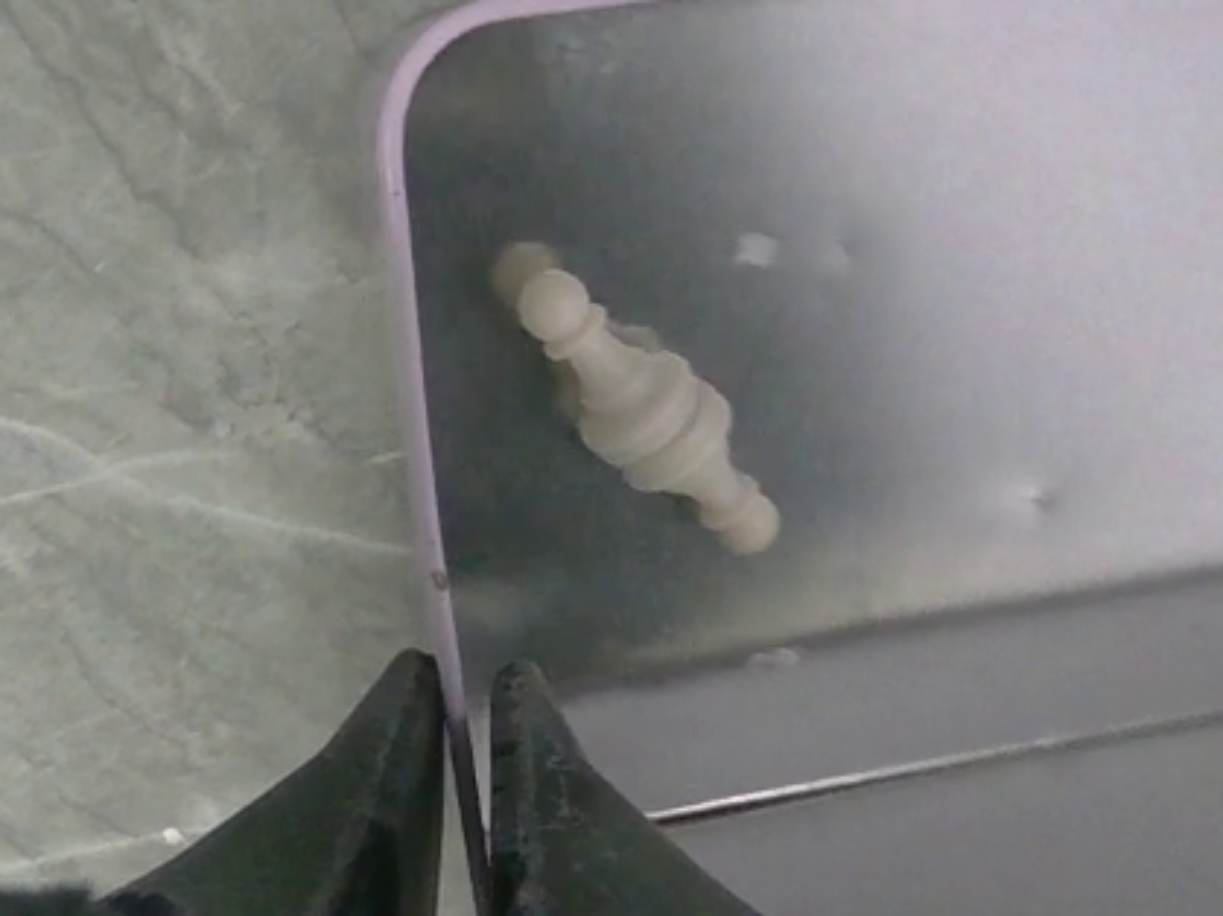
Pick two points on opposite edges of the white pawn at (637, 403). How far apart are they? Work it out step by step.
True size ≈ 5.2 cm
Edge pixels: (497, 284), (779, 525)
Size in pixels = √((779 − 497)² + (525 − 284)²) = 371 px
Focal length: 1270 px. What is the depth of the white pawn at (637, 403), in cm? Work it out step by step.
Distance = focal length × true size ÷ size in pixels = 1270 × 5.2 ÷ 371 = 17.8 cm
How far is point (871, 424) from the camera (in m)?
0.178
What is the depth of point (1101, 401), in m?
0.183
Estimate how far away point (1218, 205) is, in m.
0.177
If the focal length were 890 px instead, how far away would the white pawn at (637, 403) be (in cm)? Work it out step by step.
Distance = focal length × true size ÷ size in pixels = 890 × 5.2 ÷ 371 = 12.5 cm
